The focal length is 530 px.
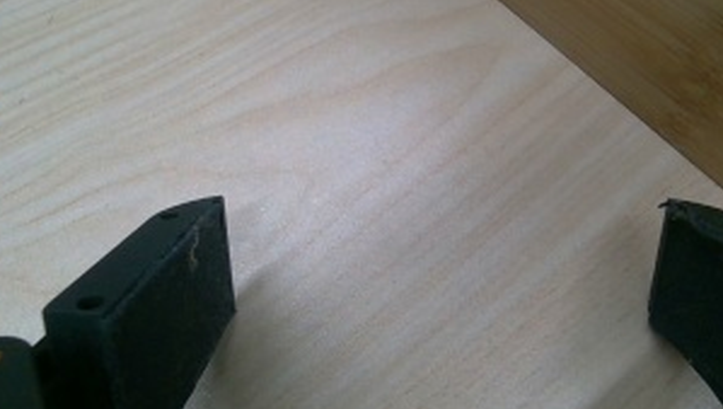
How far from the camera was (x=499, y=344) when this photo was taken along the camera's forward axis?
0.097 m

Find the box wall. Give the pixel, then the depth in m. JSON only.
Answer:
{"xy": [721, 22], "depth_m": 0.089}

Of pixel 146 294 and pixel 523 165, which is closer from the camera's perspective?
pixel 146 294

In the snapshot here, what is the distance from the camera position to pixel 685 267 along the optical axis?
0.078 metres

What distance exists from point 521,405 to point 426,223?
1.54 inches

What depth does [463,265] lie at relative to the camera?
10.4cm

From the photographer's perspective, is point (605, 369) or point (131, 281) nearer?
point (131, 281)

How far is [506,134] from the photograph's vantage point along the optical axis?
11.8 centimetres

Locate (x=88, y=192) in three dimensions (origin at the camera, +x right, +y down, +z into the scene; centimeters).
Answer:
(-5.9, -0.3, 11.9)

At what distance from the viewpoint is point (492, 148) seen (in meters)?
0.116

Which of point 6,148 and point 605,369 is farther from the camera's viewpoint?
point 6,148

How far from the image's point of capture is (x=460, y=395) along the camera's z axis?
3.67 inches

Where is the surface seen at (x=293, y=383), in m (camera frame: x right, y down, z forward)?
(-0.012, 0.033, 0.097)

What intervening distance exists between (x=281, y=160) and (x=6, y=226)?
59 millimetres

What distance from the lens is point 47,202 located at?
0.118 meters

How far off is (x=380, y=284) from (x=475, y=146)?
0.038 m

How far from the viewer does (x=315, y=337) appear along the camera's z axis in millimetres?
100

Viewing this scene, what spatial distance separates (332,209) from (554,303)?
0.160 feet
